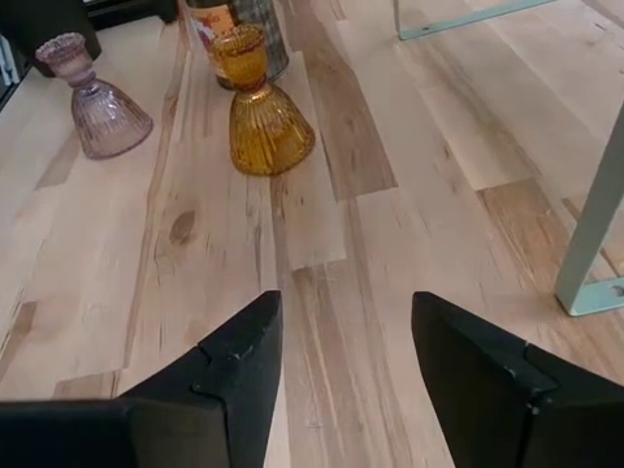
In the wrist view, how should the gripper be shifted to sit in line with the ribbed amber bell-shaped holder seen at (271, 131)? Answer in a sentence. Along its own axes, the gripper should go toward the ribbed amber bell-shaped holder seen at (271, 131) by 1.7 inches to the left and 0.8 inches up.
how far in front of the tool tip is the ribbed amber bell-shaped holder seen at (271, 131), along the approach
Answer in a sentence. The forward offset of the ribbed amber bell-shaped holder seen at (271, 131) from the gripper's fingertips along the gripper's axis is 8.7 inches.
